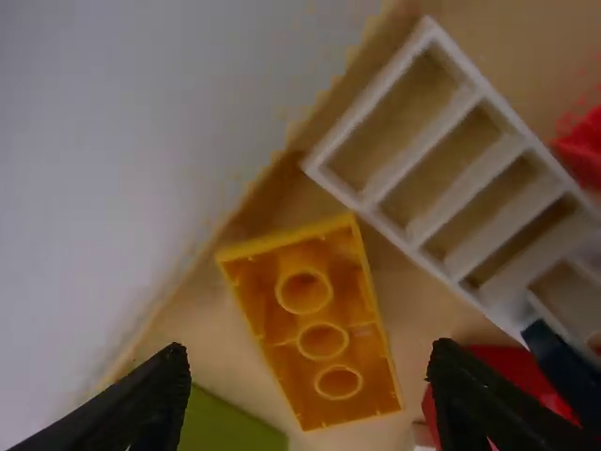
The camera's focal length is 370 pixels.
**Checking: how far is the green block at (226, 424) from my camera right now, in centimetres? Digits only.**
13.5

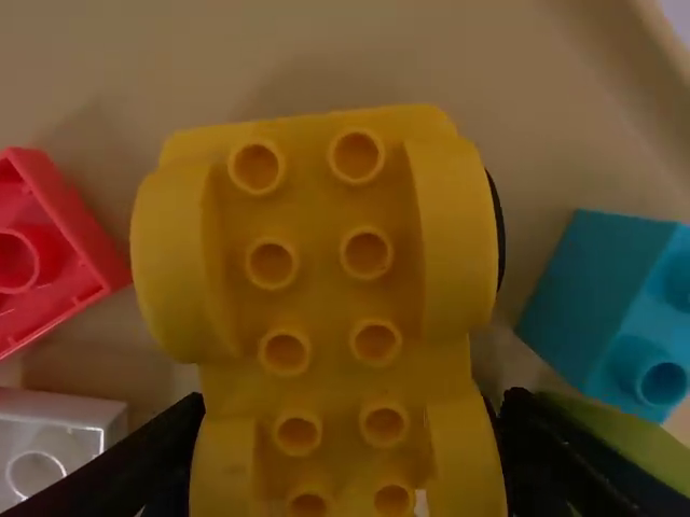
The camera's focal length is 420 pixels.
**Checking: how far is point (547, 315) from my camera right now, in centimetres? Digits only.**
9.2

